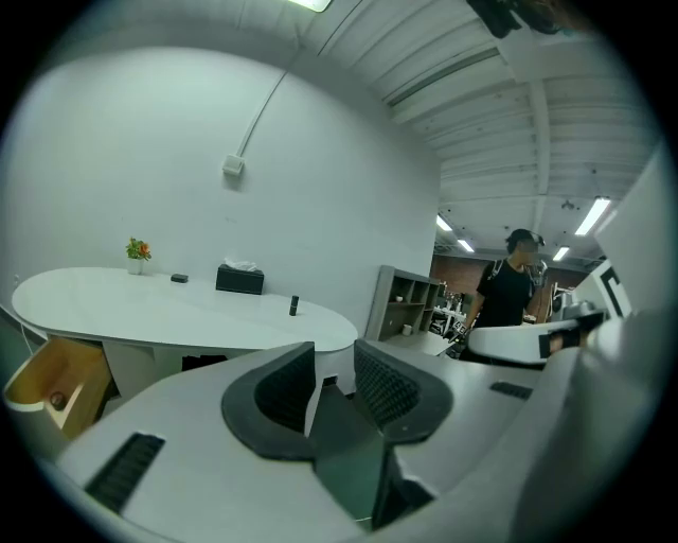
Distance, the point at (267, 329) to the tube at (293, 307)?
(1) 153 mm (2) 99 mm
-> (1)
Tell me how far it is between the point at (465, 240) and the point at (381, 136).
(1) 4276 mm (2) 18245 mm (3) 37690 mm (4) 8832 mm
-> (1)
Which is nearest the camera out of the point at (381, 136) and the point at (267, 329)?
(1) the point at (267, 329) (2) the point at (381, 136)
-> (1)
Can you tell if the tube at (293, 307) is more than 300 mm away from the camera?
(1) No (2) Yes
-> (2)
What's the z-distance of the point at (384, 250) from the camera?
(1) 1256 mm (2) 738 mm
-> (1)
